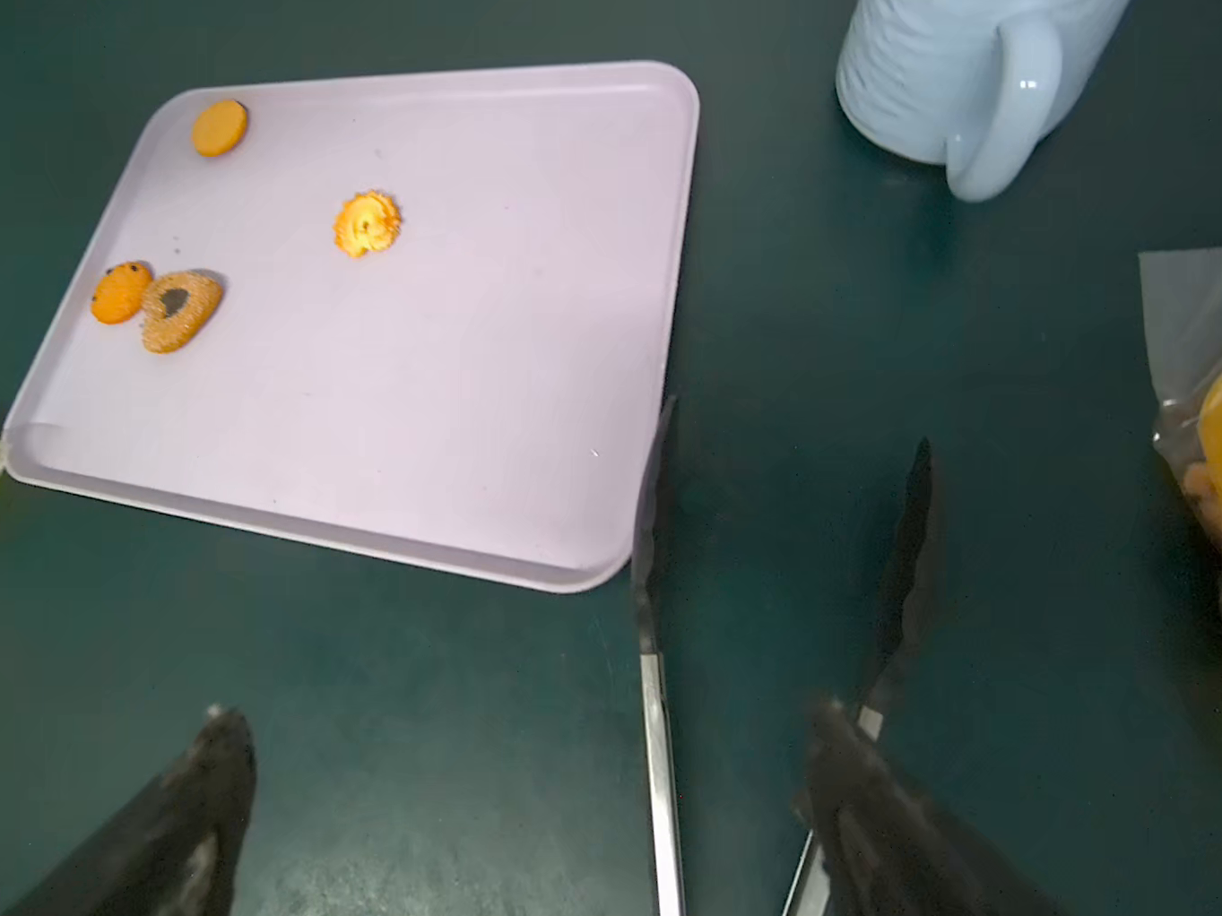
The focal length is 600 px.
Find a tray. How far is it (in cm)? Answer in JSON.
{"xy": [404, 403], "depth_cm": 30.8}
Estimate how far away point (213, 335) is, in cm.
35.8
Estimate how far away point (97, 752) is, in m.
0.285
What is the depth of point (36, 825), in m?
0.280
